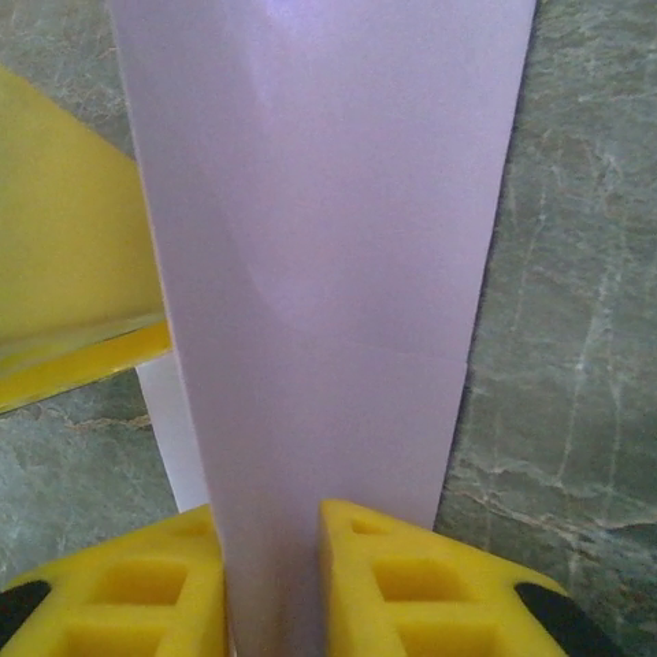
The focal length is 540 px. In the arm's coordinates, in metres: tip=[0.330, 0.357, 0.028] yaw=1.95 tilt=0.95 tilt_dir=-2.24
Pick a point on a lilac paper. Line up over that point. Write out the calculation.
Lilac paper: pixel (320, 140)
Where the gripper would land: (299, 524)
Gap right in the image ≈ 0.006 m
Gap up in the image ≈ 0.083 m
Image right, in the arm's axes = (cos(yaw), sin(yaw)) = (cos(1.95), sin(1.95)) = (-0.370, 0.929)
Image up, in the arm's axes = (-sin(yaw), cos(yaw)) = (-0.929, -0.370)
Move = gap right * image right + gap up * image up = 0.006 * (-0.370, 0.929) + 0.083 * (-0.929, -0.370) = (-0.079, -0.025) m
New position = tip + move = (0.330, 0.357) + (-0.079, -0.025) = (0.251, 0.332) m
Distance to move = sqrt((-0.079)^2 + (-0.025)^2) = 0.083 m
Lined up to begin with (within 0.02 m)? 0.083 >= 0.02, so no
